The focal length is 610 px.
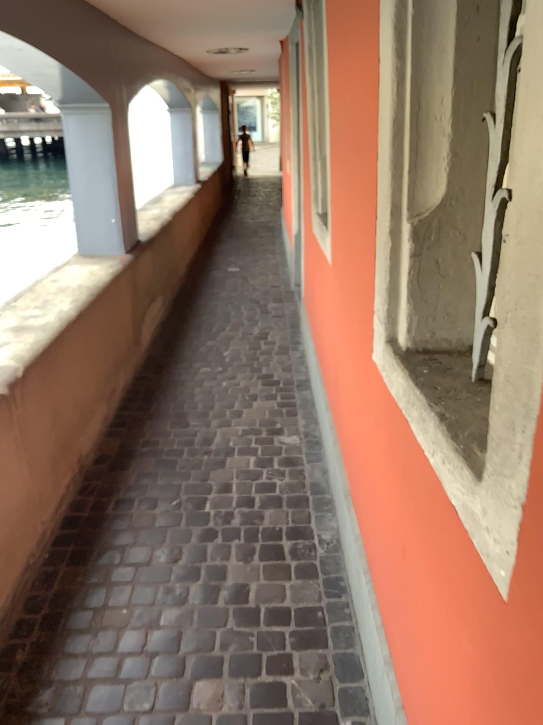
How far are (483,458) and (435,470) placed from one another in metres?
0.22

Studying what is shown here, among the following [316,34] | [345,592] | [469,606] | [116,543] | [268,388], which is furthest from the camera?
[268,388]

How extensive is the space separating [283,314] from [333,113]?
2.90m

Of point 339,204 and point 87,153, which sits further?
point 87,153

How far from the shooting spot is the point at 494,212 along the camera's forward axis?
1087mm

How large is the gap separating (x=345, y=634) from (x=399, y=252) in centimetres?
117

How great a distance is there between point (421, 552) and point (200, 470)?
168cm

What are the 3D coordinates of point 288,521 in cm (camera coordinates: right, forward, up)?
(7, 234, -64)

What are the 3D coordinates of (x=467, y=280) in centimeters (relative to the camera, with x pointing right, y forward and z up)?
(42, 129, 16)

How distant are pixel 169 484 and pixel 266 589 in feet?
2.44

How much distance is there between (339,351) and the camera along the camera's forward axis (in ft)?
6.38

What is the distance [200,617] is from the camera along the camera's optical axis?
1.91 metres

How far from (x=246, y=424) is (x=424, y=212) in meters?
1.96

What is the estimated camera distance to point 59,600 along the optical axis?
79.1 inches

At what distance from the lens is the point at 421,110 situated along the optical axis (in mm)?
1189

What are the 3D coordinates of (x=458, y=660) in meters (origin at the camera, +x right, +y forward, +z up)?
(0.28, 0.91, -0.45)

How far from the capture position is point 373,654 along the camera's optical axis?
157cm

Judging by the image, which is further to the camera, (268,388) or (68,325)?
(268,388)

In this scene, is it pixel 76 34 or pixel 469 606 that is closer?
pixel 469 606

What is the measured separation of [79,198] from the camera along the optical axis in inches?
148

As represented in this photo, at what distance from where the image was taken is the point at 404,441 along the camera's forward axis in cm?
122

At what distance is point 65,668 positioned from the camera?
5.75ft

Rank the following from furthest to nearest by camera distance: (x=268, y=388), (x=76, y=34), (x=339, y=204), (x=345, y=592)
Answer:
(x=268, y=388)
(x=76, y=34)
(x=345, y=592)
(x=339, y=204)
